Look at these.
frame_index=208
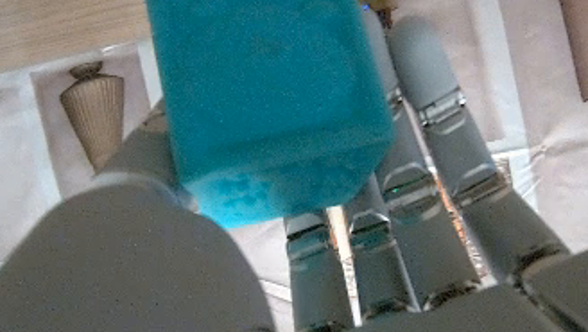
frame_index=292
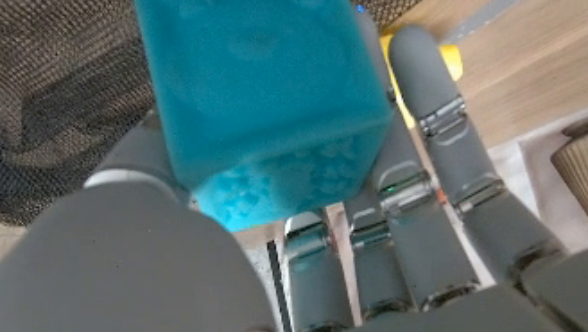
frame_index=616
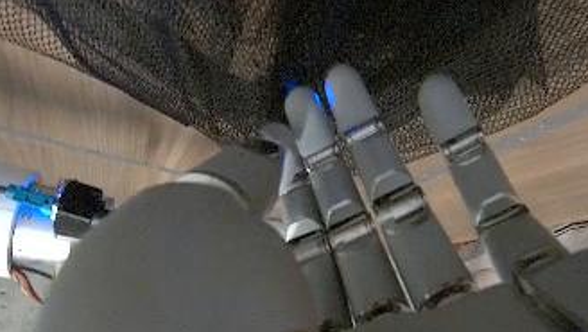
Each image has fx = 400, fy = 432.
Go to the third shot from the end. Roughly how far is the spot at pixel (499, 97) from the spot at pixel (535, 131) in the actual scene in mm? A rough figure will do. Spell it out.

forty-eight millimetres

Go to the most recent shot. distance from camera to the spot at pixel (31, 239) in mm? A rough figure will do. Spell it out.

two hundred sixty-five millimetres

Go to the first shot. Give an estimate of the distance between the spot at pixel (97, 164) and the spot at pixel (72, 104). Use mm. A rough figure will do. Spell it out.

sixty-seven millimetres

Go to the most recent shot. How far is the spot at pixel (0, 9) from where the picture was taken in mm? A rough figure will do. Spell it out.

two hundred fifty-five millimetres

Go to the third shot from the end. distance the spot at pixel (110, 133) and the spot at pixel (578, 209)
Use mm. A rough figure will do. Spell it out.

five hundred two millimetres

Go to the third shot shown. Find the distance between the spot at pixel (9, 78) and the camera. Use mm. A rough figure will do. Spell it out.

three hundred fifty-eight millimetres

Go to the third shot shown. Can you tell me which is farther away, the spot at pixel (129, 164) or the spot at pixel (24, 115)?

the spot at pixel (129, 164)

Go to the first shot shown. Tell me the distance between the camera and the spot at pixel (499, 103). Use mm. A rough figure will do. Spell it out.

four hundred fourteen millimetres

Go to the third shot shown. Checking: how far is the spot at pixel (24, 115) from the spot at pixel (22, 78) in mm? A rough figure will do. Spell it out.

eighty-six millimetres

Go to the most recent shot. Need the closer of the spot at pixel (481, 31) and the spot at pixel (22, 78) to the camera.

the spot at pixel (481, 31)

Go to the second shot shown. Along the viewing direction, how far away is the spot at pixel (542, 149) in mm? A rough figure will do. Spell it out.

four hundred seventy-three millimetres

